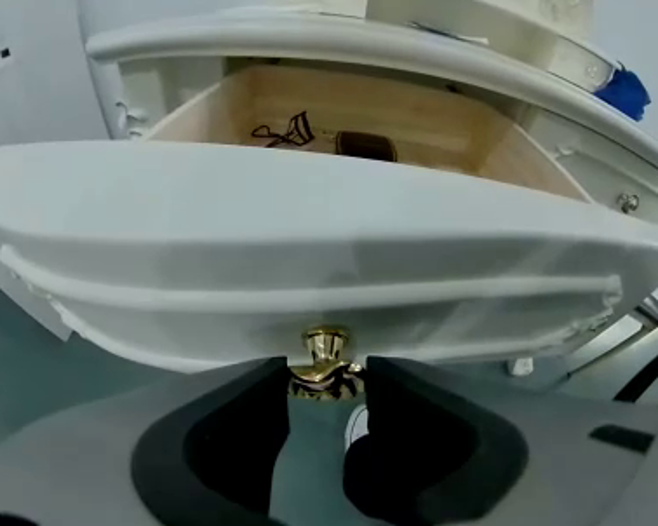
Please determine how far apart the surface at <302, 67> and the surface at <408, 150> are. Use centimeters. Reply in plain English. The surface at <302, 67> and the surface at <408, 150> are 15.4 centimeters apart.
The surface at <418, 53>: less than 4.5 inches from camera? No
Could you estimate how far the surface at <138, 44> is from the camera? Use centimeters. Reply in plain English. The estimated depth of the surface at <138, 44> from the camera is 16.5 centimeters.
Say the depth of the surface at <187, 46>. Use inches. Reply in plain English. Looking through the camera, the surface at <187, 46> is about 6.6 inches away.
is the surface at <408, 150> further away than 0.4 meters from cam No
